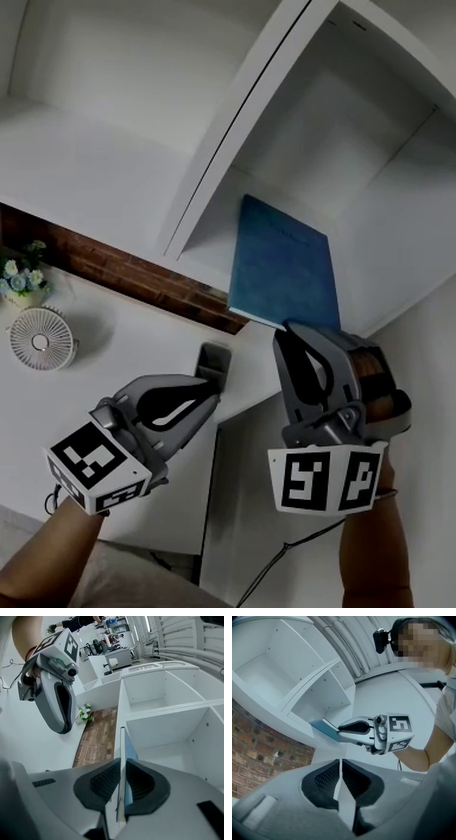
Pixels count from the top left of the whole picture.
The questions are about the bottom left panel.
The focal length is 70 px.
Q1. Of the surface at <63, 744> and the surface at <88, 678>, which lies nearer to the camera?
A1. The surface at <63, 744>

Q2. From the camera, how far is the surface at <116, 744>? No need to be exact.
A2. 181 mm

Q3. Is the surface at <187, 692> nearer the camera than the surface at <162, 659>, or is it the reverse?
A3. The surface at <187, 692>

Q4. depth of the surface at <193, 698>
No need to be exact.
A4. 179 mm

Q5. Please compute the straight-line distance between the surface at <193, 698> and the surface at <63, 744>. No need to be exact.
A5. 822 mm

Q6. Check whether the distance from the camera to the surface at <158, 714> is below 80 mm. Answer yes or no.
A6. No

